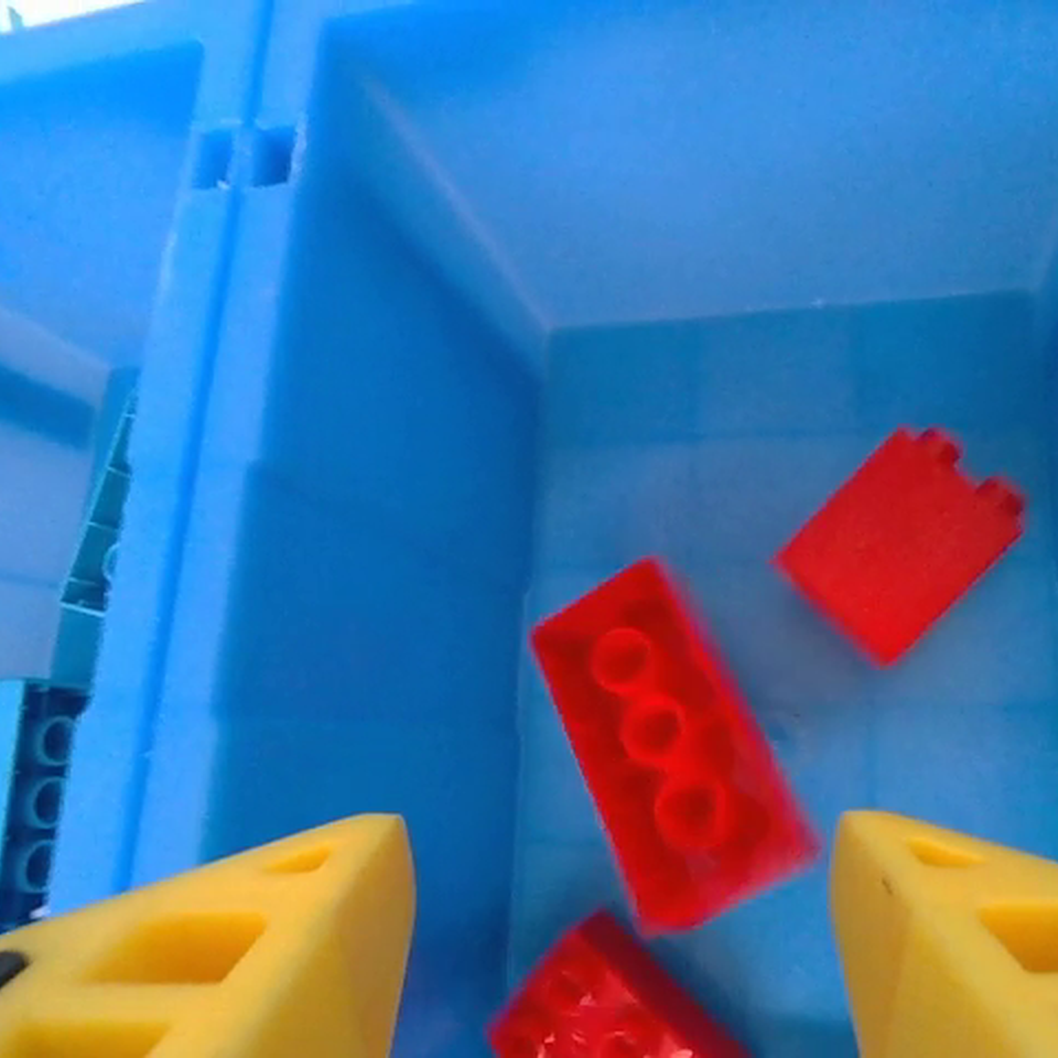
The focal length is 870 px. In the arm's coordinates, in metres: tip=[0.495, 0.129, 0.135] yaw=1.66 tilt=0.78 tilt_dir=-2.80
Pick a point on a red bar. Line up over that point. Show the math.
Red bar: pixel (671, 739)
Where the gripper would land: (700, 832)
Offset right in the image ≈ -0.005 m
Offset up in the image ≈ 0.016 m
Image right, in the arm's axes = (cos(yaw), sin(yaw)) = (cos(1.66), sin(1.66)) = (-0.089, 0.996)
Image up, in the arm's axes = (-sin(yaw), cos(yaw)) = (-0.996, -0.089)
Move = offset right × image right + offset up × image up = -0.005 × (-0.089, 0.996) + 0.016 × (-0.996, -0.089) = (-0.015, -0.006) m
New position = tip + move = (0.495, 0.129) + (-0.015, -0.006) = (0.480, 0.123) m
Length of the move = √((-0.015)² + (-0.006)²) = 0.016 m
Lined up before moving (within 0.02 m)? 0.016 < 0.02, so yes
